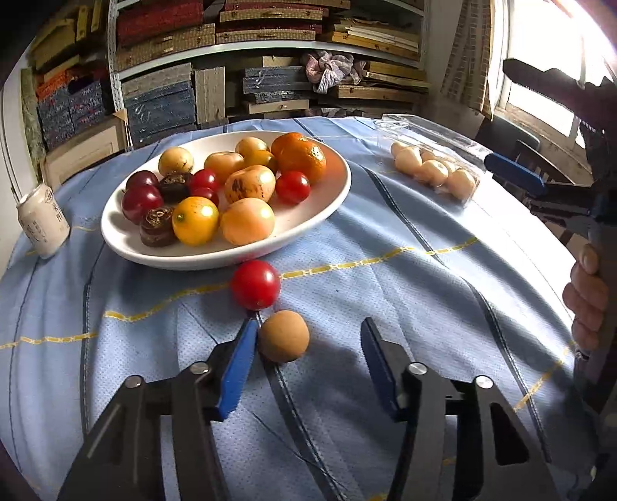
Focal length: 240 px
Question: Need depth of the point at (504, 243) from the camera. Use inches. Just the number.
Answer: 8.5

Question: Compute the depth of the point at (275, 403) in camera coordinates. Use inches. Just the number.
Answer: 4.3

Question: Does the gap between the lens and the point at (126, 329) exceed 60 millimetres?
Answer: yes

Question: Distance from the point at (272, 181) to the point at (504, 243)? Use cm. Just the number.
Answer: 27.2

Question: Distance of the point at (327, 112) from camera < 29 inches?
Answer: no

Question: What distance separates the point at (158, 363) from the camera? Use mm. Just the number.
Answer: 115

